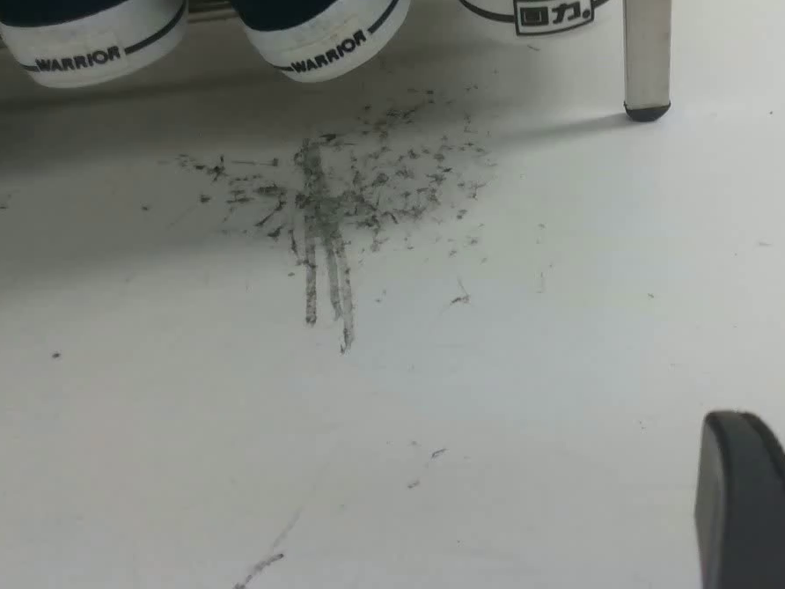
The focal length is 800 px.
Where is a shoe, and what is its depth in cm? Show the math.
Position in the image: (322, 4)
Edges: (241, 18), (404, 18)
Apparent span = 404 - 241 = 163 px
Physical span ≈ 6.1 cm
Distance = focal length × physical span / apparent span = 800 × 6.1 / 163 = 29.9 cm
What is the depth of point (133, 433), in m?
0.285
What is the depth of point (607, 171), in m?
0.363
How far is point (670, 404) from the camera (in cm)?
26.8
